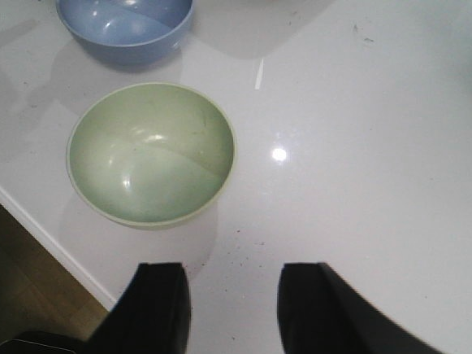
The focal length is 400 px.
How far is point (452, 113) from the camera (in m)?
0.429
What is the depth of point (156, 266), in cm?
10.6
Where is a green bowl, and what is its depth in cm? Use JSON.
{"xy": [152, 154], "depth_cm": 37.1}
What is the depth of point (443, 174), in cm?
39.3
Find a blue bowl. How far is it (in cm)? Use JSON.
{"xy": [125, 24], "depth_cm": 46.7}
